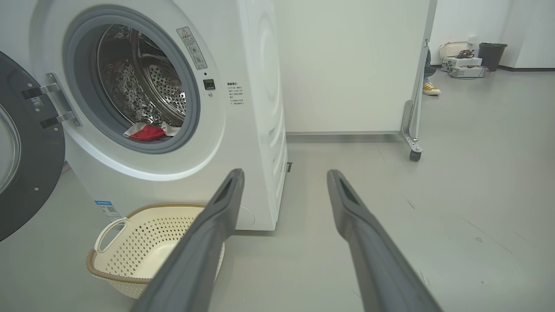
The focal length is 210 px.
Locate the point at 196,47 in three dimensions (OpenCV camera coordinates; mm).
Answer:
(-159, -248, 424)

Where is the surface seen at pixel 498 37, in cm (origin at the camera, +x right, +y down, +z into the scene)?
(284.8, -169.0, 248.1)

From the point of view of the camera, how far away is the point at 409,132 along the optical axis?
3.508ft

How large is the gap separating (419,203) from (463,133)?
2.448 ft

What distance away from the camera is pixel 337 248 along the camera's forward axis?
0.62 metres

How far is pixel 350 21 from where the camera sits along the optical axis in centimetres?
86.2

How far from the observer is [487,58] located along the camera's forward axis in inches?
92.19

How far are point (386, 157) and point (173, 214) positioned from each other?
94.9cm

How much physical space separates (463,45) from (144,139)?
12.226 feet

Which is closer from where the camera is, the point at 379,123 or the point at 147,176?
the point at 147,176

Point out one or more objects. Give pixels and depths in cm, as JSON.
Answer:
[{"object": "black bin", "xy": [492, 53], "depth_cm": 230.2}]

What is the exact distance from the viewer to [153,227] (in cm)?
66.2

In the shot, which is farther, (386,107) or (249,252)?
(386,107)

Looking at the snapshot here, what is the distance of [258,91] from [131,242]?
1.839 feet

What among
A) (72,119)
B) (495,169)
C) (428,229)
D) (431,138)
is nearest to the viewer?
(72,119)

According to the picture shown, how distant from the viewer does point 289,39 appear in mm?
930

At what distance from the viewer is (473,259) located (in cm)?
54.4

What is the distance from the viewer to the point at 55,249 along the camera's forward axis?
71.4 centimetres
